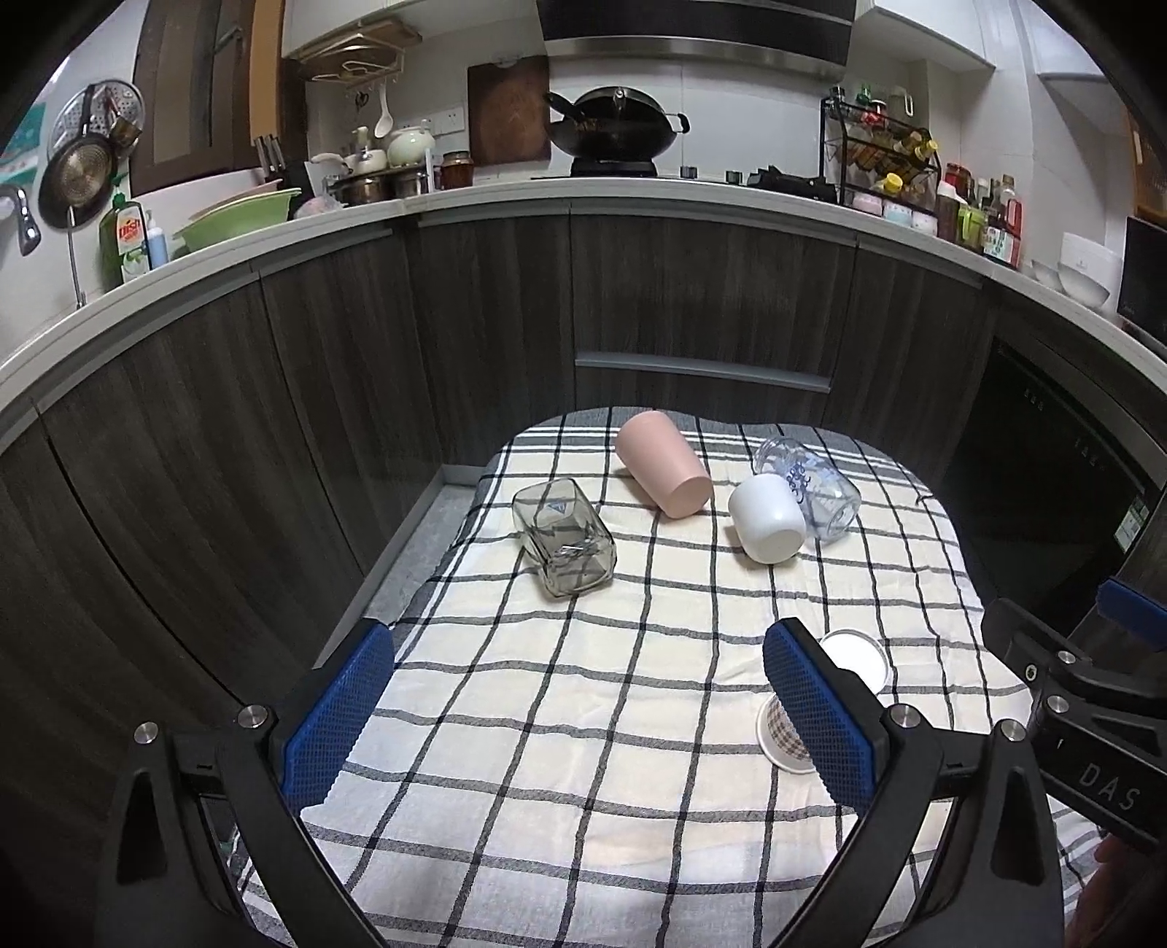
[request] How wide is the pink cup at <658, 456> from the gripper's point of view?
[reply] 6.7 cm
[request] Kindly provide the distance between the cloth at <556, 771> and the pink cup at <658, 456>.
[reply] 31.2 cm
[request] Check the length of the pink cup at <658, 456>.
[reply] 12.2 cm
